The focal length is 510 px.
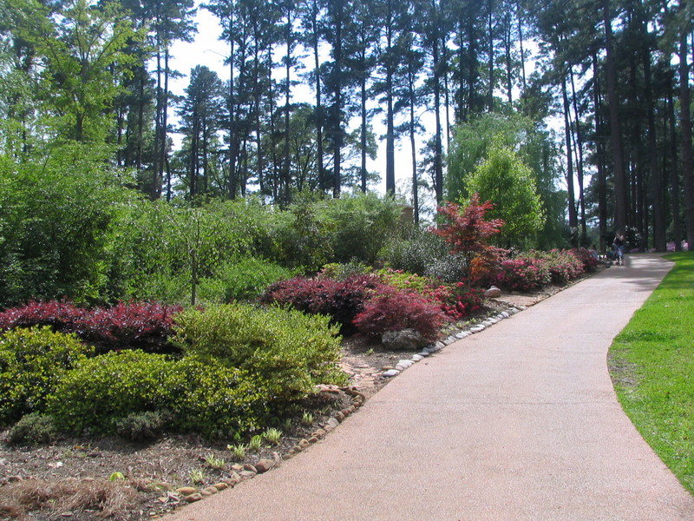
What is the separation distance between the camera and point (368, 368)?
7.36 m

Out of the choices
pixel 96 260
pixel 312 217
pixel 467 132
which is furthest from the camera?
pixel 467 132

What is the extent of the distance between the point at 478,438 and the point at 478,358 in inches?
132

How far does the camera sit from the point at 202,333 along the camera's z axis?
5531mm

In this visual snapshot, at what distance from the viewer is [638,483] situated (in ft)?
11.6

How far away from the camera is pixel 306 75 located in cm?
3356

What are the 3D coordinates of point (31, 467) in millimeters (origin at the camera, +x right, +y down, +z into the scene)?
(-2399, 1574, 3867)

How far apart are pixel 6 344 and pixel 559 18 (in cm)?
3243

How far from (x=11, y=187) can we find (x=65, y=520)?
7369 mm

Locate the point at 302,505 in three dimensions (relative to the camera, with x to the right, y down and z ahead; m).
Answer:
(-0.30, 1.64, 3.40)

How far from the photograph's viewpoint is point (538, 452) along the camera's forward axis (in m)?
4.12

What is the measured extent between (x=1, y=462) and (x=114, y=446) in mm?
792

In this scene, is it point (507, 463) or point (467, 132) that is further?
point (467, 132)

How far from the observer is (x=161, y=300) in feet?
32.2

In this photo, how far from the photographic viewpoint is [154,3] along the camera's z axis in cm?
2870

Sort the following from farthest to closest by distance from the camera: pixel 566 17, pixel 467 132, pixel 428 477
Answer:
pixel 566 17 → pixel 467 132 → pixel 428 477

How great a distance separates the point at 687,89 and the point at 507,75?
43.2ft

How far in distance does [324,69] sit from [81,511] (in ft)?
107

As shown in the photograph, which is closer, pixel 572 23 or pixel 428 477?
pixel 428 477

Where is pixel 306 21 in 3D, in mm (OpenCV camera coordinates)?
(-2604, -15425, 32812)

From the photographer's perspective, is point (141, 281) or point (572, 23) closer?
point (141, 281)

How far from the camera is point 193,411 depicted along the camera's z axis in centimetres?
461

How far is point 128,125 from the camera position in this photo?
36.6 meters
